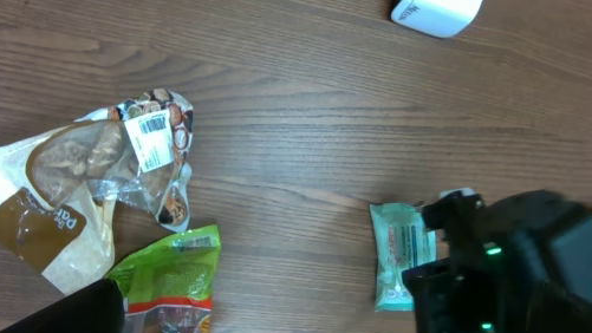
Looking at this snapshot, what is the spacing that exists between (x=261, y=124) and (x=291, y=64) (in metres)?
0.078

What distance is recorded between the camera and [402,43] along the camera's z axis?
0.470 meters

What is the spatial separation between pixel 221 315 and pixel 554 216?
1.115 feet

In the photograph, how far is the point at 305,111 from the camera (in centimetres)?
44.4

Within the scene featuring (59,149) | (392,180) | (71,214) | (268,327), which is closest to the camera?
(59,149)

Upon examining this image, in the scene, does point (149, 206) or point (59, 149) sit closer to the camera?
point (59, 149)

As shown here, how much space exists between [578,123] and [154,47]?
22.39 inches

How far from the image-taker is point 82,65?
401 millimetres

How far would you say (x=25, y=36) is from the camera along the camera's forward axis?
0.391m

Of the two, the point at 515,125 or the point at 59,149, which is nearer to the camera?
the point at 59,149

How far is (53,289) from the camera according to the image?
392 mm

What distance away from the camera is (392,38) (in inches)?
18.41

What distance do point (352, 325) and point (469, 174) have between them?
0.241 metres

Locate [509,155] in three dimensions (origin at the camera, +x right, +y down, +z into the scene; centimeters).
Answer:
(28.9, -1.5, 49.8)

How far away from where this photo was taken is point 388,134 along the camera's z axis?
0.464m

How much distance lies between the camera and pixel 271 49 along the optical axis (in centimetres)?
43.8

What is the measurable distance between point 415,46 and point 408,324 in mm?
346

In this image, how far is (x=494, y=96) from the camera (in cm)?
49.5

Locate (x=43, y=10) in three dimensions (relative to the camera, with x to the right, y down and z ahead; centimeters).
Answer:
(-25.1, -15.6, 39.5)

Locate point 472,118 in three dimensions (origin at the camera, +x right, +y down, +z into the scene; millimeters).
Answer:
(231, -63, 488)

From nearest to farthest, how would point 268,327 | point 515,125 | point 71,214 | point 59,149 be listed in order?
point 59,149 → point 71,214 → point 268,327 → point 515,125

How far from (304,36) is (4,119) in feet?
1.038
